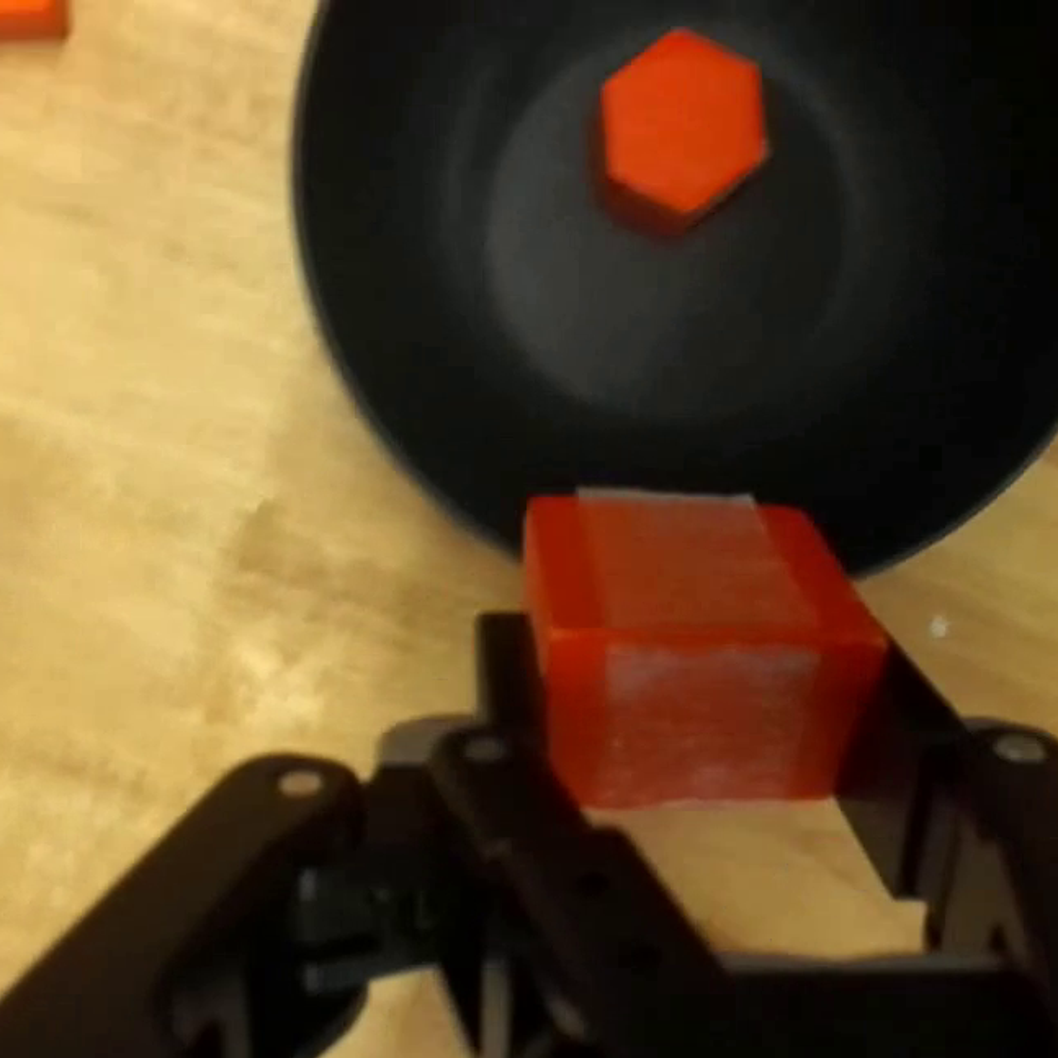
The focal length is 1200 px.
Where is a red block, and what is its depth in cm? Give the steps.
Position in the image: (705, 653)
Opposite edges: (538, 654), (887, 638)
Span in pixels = √((887 − 538)² + (654 − 638)²) = 349 px
Real span ≈ 4.4 cm
Depth = focal length × real span / span in pixels = 1200 × 4.4 / 349 = 15.1 cm
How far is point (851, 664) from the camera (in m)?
0.151
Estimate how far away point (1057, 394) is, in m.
0.248
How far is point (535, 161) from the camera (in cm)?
29.8
